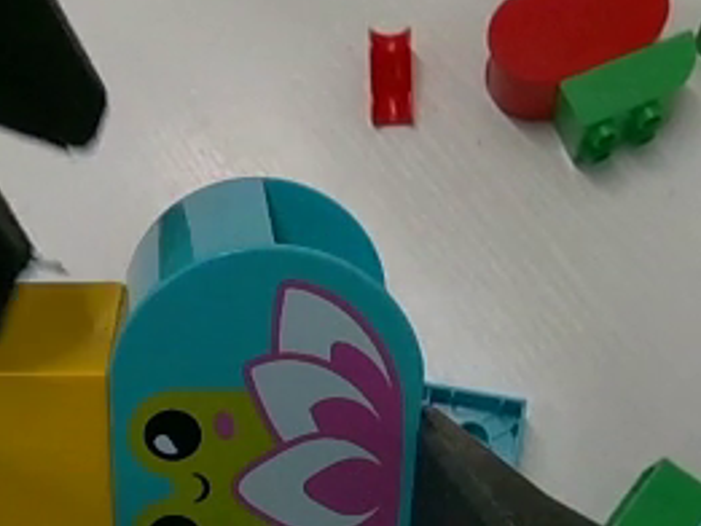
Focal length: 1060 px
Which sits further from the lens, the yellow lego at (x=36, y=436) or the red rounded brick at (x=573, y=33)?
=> red rounded brick
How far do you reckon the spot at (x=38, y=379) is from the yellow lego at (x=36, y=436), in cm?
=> 0.8
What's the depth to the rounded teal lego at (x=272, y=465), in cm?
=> 12.8
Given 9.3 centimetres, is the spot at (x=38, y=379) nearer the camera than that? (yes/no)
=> No
